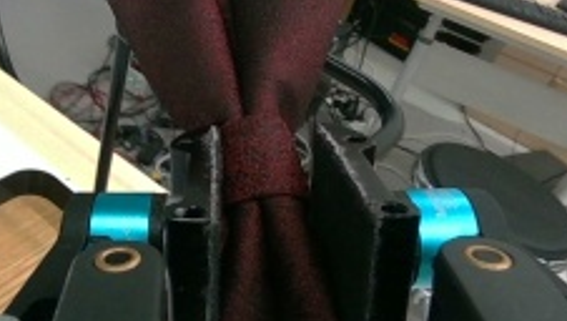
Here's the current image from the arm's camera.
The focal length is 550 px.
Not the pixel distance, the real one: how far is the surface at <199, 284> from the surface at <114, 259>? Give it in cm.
1.4 cm.

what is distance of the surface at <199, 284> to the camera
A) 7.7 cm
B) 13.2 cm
A)

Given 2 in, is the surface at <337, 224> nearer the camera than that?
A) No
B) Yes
A)

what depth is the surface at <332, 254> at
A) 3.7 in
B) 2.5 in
A)

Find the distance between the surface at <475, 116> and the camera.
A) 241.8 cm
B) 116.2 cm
A)

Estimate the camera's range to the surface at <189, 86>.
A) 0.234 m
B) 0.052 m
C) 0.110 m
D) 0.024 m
C)

